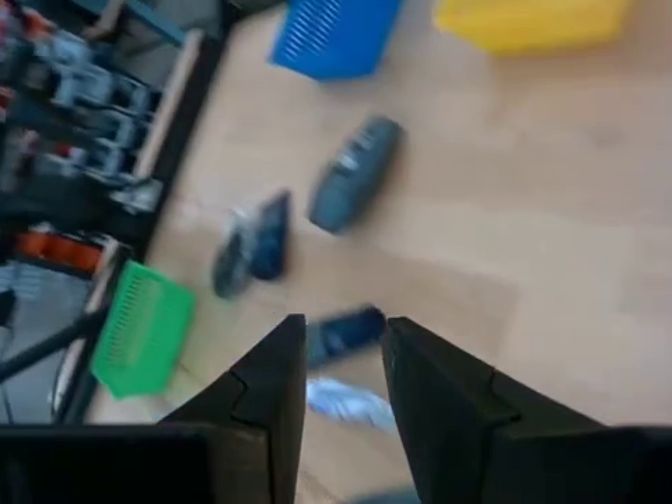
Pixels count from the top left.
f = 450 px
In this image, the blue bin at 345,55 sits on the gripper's right.
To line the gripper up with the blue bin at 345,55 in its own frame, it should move 1 inch to the right and 3 inches up.
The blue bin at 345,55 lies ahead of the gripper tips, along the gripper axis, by 14 inches.
